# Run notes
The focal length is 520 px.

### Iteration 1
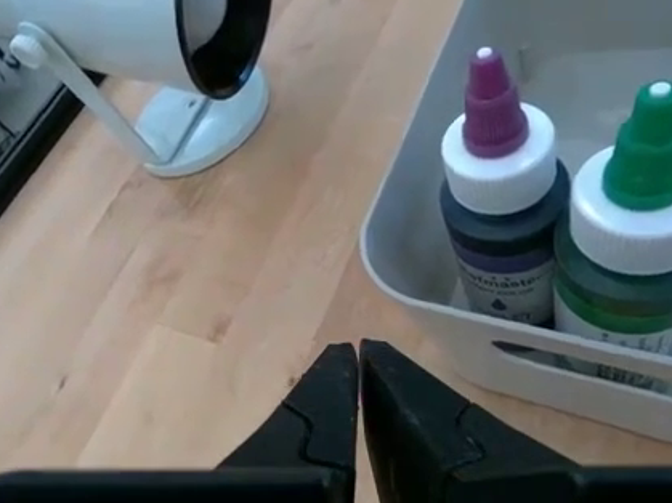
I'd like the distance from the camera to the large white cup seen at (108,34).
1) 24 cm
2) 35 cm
1)
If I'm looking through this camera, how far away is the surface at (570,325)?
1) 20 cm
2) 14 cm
2)
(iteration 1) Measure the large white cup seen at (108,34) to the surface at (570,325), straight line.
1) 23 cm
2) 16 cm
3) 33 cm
1)
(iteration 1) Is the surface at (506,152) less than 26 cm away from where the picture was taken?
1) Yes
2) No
1)

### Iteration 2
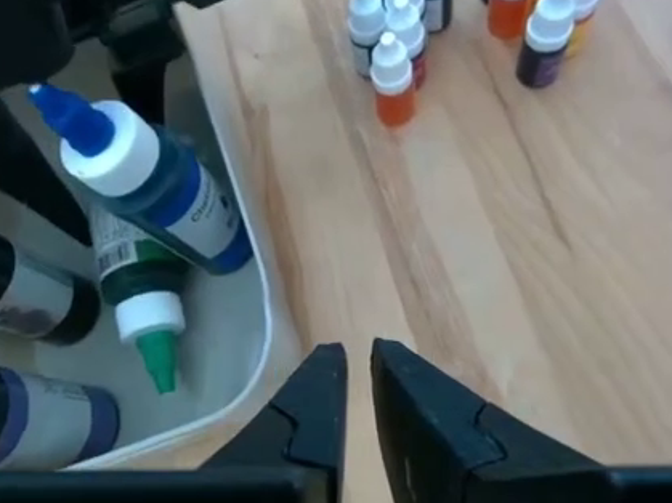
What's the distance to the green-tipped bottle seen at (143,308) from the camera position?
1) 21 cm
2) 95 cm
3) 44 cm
1)

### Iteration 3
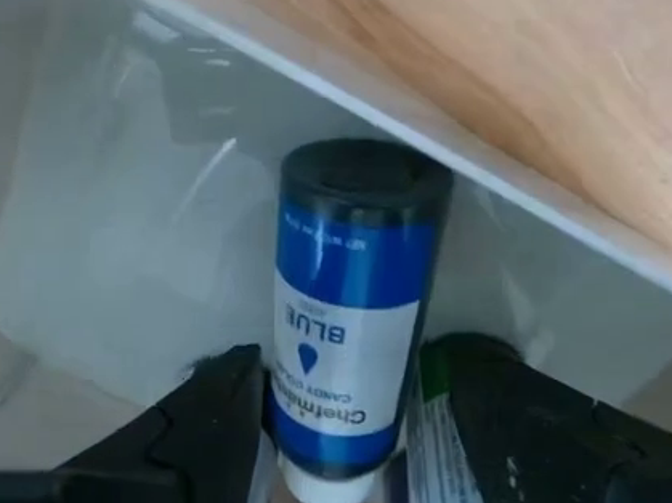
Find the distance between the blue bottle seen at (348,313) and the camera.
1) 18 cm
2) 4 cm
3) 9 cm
3)
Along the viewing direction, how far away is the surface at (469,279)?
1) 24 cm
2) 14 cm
2)
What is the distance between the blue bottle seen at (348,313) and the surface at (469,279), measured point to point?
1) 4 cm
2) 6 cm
2)
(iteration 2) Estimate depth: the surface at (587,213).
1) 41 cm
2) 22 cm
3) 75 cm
2)
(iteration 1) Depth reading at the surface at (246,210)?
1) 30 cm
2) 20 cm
1)

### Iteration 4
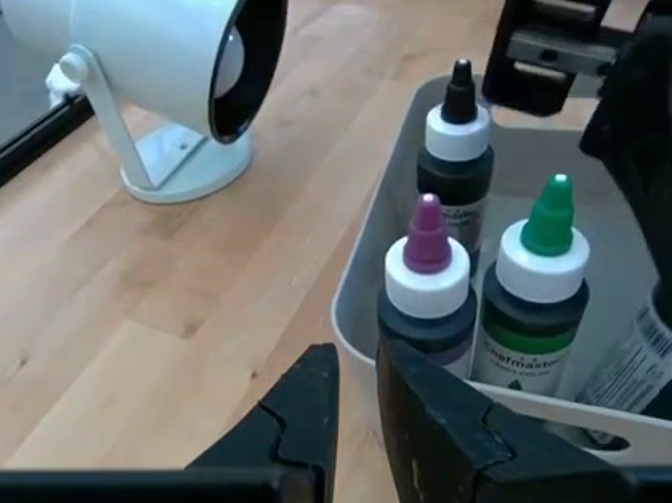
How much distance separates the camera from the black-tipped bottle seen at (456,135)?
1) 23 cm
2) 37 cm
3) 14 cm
1)
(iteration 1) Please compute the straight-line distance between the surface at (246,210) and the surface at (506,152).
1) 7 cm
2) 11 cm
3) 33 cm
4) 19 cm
4)
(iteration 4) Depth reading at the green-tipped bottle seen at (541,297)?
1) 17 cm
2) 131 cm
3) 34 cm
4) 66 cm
1)
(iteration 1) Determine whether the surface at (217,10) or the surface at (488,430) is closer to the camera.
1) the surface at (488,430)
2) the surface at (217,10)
1)
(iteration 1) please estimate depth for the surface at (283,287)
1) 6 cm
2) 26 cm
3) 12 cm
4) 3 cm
2)
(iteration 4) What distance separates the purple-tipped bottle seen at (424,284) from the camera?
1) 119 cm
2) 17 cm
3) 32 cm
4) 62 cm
2)
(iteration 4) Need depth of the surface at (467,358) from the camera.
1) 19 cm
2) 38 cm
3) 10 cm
1)
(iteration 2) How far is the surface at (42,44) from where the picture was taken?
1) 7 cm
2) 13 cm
2)
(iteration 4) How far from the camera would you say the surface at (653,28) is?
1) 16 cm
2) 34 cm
1)
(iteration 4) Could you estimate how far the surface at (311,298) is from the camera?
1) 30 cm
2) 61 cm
1)
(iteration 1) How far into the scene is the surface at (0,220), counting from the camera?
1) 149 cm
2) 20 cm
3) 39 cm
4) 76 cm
3)
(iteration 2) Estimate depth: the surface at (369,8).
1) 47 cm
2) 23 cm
2)
